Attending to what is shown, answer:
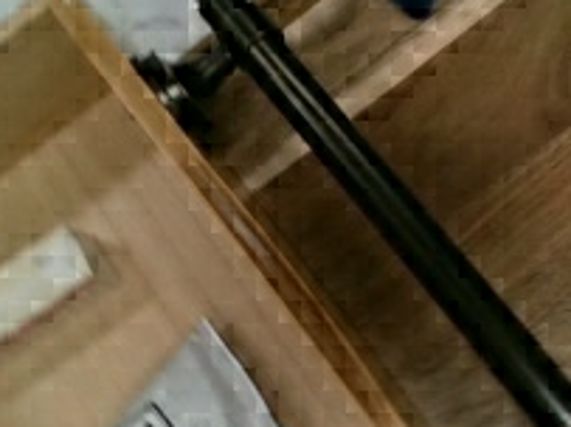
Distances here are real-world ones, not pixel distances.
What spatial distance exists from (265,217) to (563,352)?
5.97 inches

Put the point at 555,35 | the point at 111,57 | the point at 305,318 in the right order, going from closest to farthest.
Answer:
the point at 305,318
the point at 111,57
the point at 555,35

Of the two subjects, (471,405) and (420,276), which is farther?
(471,405)

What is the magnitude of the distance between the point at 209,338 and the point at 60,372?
0.265 feet

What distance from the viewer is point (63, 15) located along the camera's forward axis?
0.384m

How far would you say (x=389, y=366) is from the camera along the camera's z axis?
0.406m

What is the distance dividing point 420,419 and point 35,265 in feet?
0.622

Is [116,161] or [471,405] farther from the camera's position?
[116,161]

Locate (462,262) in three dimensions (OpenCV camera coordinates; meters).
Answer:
(0.071, 0.020, 0.343)

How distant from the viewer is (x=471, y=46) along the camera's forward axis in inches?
16.94

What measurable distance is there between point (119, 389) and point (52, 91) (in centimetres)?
14.8

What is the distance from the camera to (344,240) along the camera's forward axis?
424 millimetres

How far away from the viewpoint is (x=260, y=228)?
34.9 centimetres

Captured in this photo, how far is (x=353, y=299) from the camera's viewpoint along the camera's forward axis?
41.7 centimetres

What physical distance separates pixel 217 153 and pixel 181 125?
8.1 centimetres

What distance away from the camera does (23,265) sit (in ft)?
1.346

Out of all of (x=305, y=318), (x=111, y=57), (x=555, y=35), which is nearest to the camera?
(x=305, y=318)

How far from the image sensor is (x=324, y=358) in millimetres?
319

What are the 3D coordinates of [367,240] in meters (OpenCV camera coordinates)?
(0.040, 0.013, 0.421)

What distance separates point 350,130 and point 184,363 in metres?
0.130

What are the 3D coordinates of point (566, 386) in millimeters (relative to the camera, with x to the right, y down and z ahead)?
(107, 66, 323)

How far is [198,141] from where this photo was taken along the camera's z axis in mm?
365
